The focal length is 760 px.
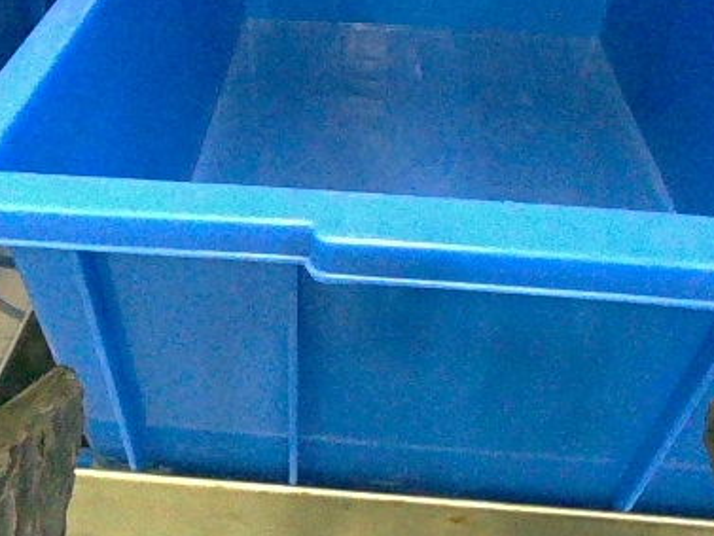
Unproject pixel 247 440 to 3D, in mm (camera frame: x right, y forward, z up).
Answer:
(-43, 297, -67)

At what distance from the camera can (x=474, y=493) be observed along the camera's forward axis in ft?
1.040

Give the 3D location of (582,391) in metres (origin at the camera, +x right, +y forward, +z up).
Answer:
(0.075, 0.258, -0.041)

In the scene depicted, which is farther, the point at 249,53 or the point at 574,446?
the point at 249,53

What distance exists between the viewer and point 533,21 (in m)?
0.646

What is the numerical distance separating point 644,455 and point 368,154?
0.978 feet

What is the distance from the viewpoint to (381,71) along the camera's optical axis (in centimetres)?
60.0

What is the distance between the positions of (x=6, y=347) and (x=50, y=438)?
1.020ft

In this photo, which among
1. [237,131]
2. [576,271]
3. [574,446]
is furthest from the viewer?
[237,131]

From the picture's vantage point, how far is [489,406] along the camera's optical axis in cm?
27.1

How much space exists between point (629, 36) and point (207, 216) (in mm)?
483

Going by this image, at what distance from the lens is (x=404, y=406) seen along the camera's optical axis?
27.5cm

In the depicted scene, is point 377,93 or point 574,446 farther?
point 377,93

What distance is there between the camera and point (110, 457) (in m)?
0.311

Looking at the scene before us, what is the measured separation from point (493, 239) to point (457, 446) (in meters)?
0.123

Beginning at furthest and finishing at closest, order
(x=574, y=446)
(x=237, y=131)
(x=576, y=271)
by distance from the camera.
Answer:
(x=237, y=131) → (x=574, y=446) → (x=576, y=271)

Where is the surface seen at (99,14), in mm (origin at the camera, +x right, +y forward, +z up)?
(-105, 299, 104)

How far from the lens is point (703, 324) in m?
0.224

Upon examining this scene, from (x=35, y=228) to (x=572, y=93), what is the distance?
18.87 inches

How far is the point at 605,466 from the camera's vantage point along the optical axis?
0.965 feet

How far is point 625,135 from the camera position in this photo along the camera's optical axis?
54.7cm

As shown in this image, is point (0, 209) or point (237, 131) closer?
point (0, 209)

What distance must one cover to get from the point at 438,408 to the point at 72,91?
179 millimetres
